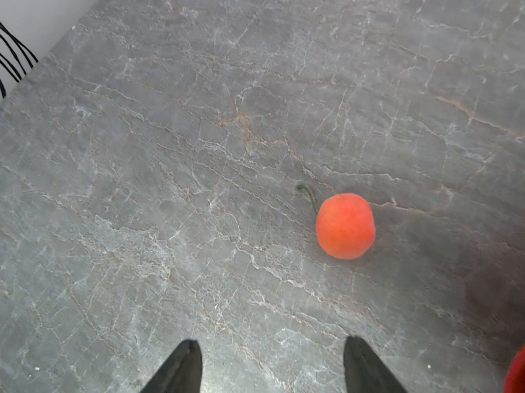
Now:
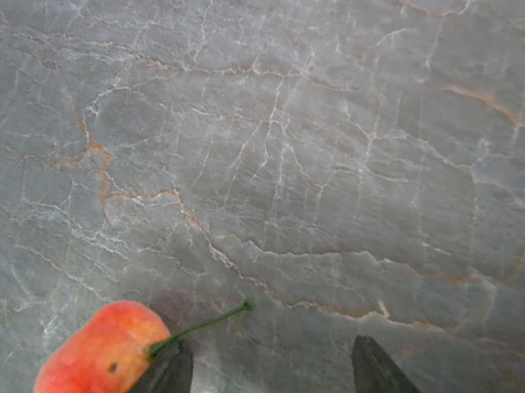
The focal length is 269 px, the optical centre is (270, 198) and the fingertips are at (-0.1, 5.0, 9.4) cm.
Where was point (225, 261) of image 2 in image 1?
[311, 175]
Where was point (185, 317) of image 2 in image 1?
[288, 201]
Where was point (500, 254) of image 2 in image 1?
[456, 178]
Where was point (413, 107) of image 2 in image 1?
[416, 106]
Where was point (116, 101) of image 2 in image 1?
[254, 92]
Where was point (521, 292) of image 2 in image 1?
[465, 196]
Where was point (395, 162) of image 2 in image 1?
[405, 132]
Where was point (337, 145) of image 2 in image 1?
[374, 122]
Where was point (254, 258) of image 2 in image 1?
[327, 174]
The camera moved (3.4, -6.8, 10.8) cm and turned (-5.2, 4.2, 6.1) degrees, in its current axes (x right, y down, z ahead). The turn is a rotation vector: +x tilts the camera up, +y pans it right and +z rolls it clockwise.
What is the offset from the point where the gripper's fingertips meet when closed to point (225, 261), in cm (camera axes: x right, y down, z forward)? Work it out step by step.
Match in image 1: (311, 175)
Lens distortion: small
With the camera's turn undone = (311, 175) rotated by (5.2, -4.2, -6.1) degrees = (287, 147)
Shift in y = 147 − 261 = -114 px
Pixels from centre = 147 − 198 = -51 px
Depth = (focal length × move down − pixels from centre × move ahead) ÷ shift = (269 × (-6.8) − (-51) × 10.8) ÷ (-114) = (-1829.2 − (-550.8)) ÷ (-114) = -1278.4 ÷ (-114) = 11.2 cm
Right of the camera = (x − centre x) × depth ÷ focal length = (225 − 270) × 11.2 ÷ 269 = -1.9 cm
Down from the camera = (y − centre y) × depth ÷ focal length = (261 − 198) × 11.2 ÷ 269 = 2.6 cm
From the fingertips = (right, down, depth) − fingertips = (-1.9, 2.6, 11.2) − (-0.1, 5.0, 9.4) = (-1.8, -2.4, 1.8) cm
Is that point where the fingertips would close? no
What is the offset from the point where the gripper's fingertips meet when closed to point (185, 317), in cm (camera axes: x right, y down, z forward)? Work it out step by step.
Match in image 1: (288, 201)
Lens distortion: small
With the camera's turn undone = (288, 201) rotated by (5.2, -4.2, -6.1) degrees = (267, 176)
Shift in y = 176 − 317 = -141 px
Pixels from centre = 176 − 198 = -22 px
Depth = (focal length × move down − pixels from centre × move ahead) ÷ shift = (269 × (-6.8) − (-22) × 10.8) ÷ (-141) = (-1829.2 − (-237.6)) ÷ (-141) = -1591.6 ÷ (-141) = 11.3 cm
Right of the camera ≈ -3.6 cm
Down from the camera ≈ 4.7 cm
From the fingertips = (right, down, depth) − fingertips = (-3.6, 4.7, 11.3) − (-0.1, 5.0, 9.4) = (-3.5, -0.3, 1.9) cm
Is that point where the fingertips would close? no
